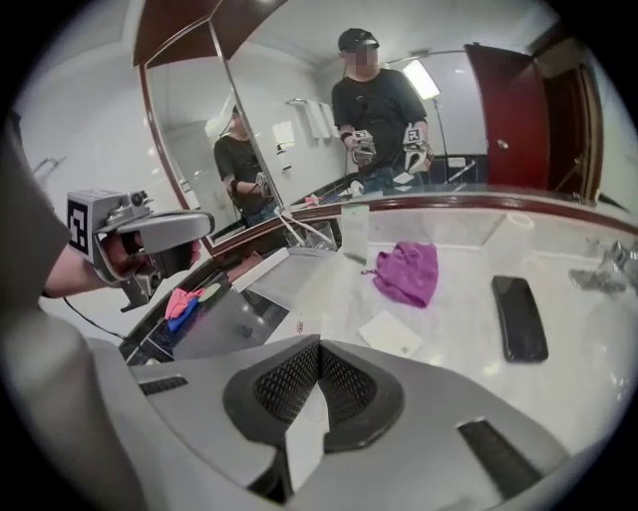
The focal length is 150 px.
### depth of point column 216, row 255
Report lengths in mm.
619 mm.

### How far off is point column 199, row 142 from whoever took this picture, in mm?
1134 mm.

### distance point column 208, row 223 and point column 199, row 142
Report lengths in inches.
79.3 in.

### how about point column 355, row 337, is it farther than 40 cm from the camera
No.

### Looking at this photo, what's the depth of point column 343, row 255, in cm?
43.6 cm.

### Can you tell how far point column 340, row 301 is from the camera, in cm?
30.5 cm.

